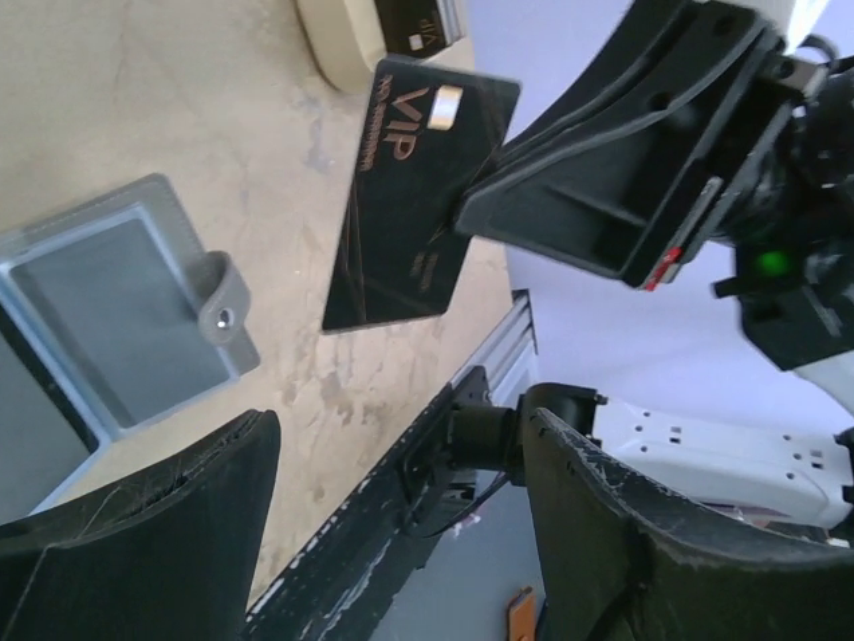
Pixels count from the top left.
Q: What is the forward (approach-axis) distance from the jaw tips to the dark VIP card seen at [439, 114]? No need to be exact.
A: Roughly 0.07m.
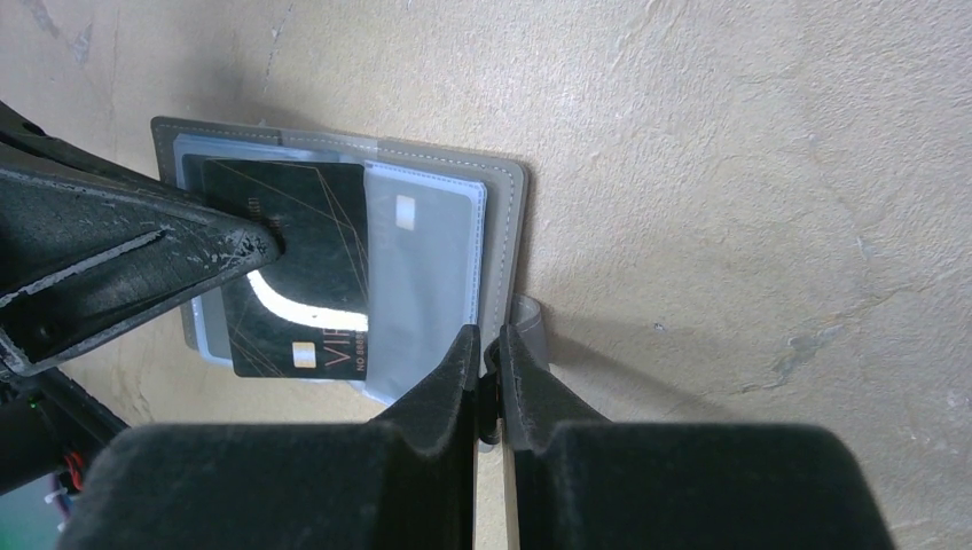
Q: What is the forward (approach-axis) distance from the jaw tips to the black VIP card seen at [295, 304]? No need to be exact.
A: Roughly 0.03m.
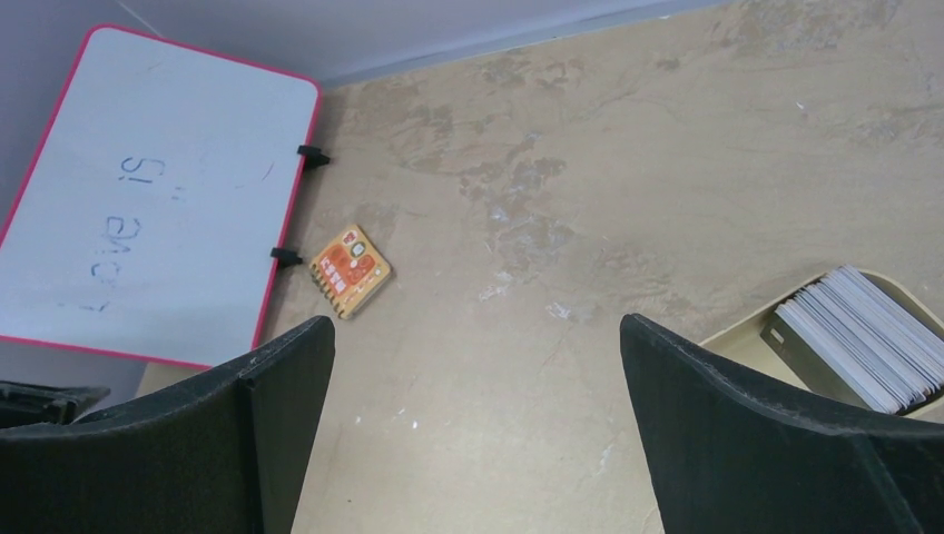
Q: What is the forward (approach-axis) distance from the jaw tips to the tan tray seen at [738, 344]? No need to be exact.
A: Roughly 0.11m.
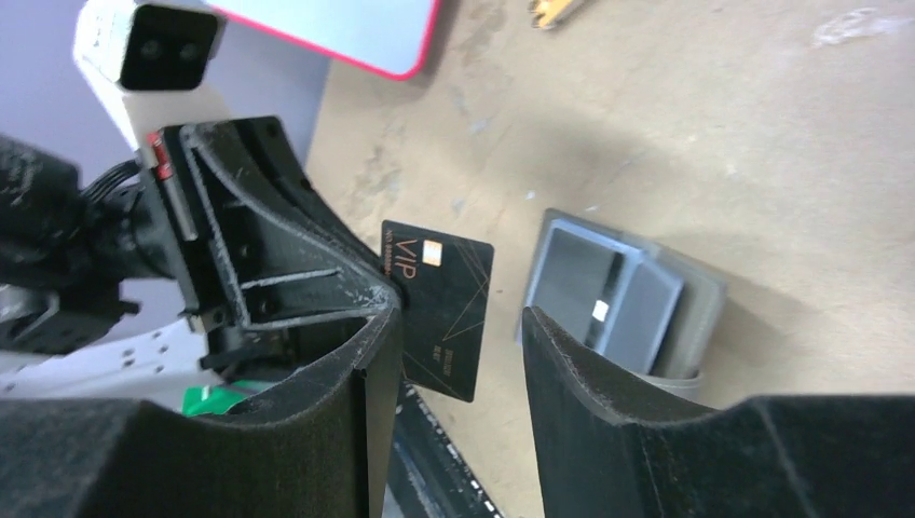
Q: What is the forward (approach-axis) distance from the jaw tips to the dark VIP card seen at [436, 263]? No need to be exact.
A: Roughly 0.05m.
